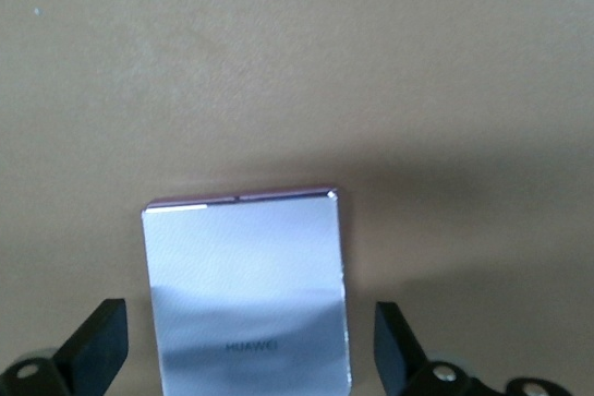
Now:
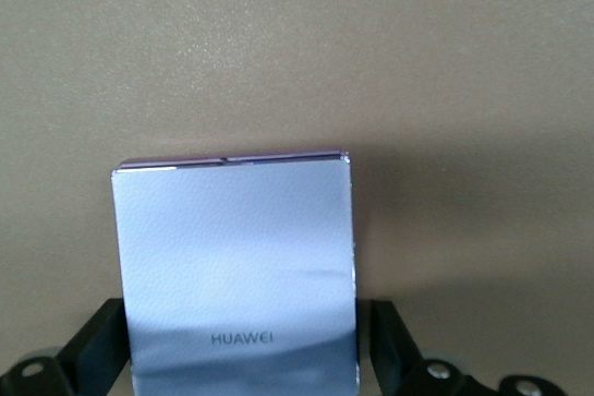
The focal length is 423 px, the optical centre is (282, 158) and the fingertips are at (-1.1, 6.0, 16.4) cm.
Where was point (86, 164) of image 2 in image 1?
[119, 202]
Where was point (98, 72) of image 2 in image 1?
[127, 126]
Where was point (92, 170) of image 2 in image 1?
[123, 207]
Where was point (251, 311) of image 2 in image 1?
[258, 323]
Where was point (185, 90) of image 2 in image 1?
[200, 138]
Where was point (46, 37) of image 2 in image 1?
[84, 98]
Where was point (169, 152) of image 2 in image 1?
[188, 190]
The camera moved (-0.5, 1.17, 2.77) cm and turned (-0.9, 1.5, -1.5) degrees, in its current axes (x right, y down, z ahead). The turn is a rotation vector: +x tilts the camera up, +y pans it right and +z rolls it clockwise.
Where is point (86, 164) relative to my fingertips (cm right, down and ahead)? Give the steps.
In image 1: (119, 202)
Lens distortion: small
Corrected for the turn = (119, 202) rotated by (0.9, -1.5, 1.5) degrees = (105, 191)
Disparity in y = 191 - 164 = 27 px
Pixels from centre = 191 - 158 = 33 px
Depth = (focal length * move down - pixels from centre * move ahead) / disparity = (423 * 1.17 - 33 * 2.77) / 27 = (494.91 - 91.41) / 27 = 403.5 / 27 = 14.9 cm
Right of the camera = (x - centre x) * depth / focal length = (86 - 282) * 14.9 / 423 = -6.9 cm
Down from the camera = (y - centre y) * depth / focal length = (164 - 158) * 14.9 / 423 = 0.2 cm
Offset = (right, down, depth) - fingertips = (-6.9, 0.2, 14.9) - (-1.1, 6.0, 16.4) = (-5.8, -5.8, -1.5) cm
Would closing now pinch that exact spot? no
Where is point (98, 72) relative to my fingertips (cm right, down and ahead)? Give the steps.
In image 1: (127, 126)
Lens distortion: small
Corrected for the turn = (127, 126) rotated by (0.9, -1.5, 1.5) degrees = (115, 115)
Disparity in y = 115 - 72 = 43 px
Pixels from centre = 115 - 158 = -43 px
Depth = (focal length * move down - pixels from centre * move ahead) / disparity = (423 * 1.17 - (-43) * 2.77) / 43 = (494.91 - (-119.11)) / 43 = 614.02 / 43 = 14.3 cm
Right of the camera = (x - centre x) * depth / focal length = (98 - 282) * 14.3 / 423 = -6.2 cm
Down from the camera = (y - centre y) * depth / focal length = (72 - 158) * 14.3 / 423 = -2.9 cm
Offset = (right, down, depth) - fingertips = (-6.2, -2.9, 14.3) - (-1.1, 6.0, 16.4) = (-5.1, -8.9, -2.1) cm
Would closing now pinch that exact spot? no
